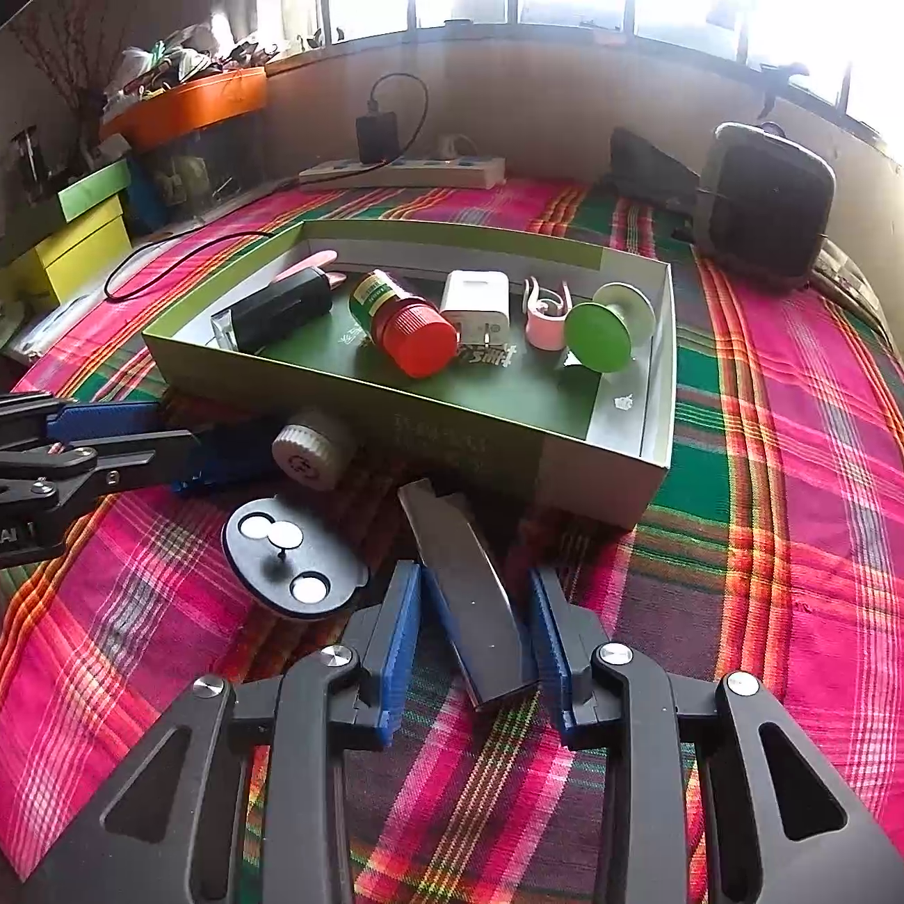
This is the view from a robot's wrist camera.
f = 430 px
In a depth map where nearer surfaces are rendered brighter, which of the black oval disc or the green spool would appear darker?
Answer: the green spool
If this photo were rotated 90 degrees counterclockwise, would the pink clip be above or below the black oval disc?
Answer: above
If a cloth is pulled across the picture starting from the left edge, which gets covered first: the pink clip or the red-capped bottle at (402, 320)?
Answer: the red-capped bottle
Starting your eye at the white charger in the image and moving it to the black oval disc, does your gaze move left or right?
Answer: left
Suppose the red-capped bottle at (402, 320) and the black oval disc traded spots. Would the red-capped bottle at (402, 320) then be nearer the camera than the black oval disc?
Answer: yes
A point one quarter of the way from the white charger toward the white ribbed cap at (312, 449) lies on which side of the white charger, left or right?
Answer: left
